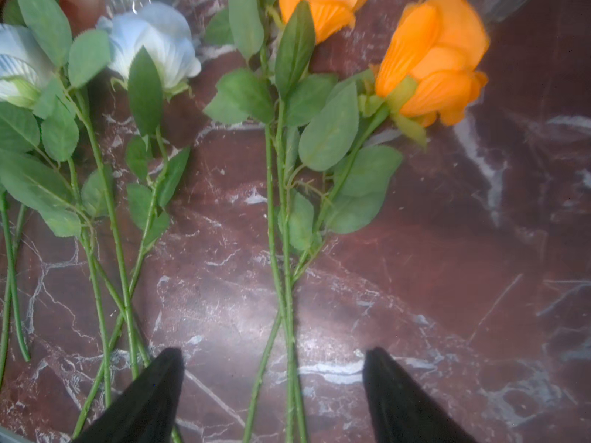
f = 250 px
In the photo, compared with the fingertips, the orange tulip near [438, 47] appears higher.
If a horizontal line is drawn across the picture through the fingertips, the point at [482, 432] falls below it.
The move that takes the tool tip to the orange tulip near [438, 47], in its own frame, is 0.10 metres right, 0.11 metres up and 0.11 metres forward.
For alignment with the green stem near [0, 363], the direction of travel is left.
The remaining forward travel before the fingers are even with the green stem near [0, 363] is 0.14 metres.
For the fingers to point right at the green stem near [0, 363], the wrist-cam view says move down.
